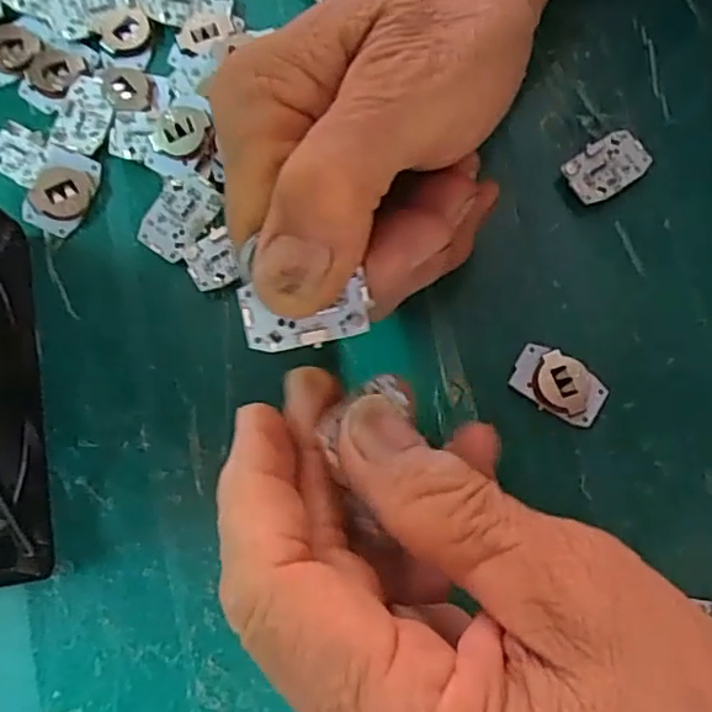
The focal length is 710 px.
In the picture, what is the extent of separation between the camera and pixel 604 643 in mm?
126

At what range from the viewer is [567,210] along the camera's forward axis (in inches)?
9.71

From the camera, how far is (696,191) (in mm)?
246

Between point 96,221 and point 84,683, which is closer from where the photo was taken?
point 84,683

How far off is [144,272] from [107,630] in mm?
115

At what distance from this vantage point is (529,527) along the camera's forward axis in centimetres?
14.1

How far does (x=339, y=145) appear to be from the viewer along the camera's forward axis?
0.150 metres

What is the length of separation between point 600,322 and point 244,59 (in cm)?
14.2

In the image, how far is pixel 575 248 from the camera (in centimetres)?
24.2

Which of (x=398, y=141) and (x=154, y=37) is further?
(x=154, y=37)

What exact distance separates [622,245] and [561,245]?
0.071 ft

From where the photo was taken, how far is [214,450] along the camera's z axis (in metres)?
0.228

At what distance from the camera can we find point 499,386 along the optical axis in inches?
9.02

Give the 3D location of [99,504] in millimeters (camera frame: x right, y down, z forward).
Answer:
(-81, 47, 223)

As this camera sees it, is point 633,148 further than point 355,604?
Yes

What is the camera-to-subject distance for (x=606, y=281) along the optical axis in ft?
0.785

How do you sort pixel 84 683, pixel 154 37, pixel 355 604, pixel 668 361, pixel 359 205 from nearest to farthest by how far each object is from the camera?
pixel 355 604
pixel 359 205
pixel 84 683
pixel 668 361
pixel 154 37

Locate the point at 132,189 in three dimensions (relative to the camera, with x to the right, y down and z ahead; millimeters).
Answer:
(-79, -59, 248)

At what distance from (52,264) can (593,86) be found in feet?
0.666

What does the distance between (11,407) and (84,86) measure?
117 mm

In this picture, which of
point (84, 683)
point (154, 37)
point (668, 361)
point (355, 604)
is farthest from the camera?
point (154, 37)

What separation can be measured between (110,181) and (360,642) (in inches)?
7.42

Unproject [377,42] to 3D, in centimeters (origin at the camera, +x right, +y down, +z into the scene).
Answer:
(0.5, -7.0, 15.6)
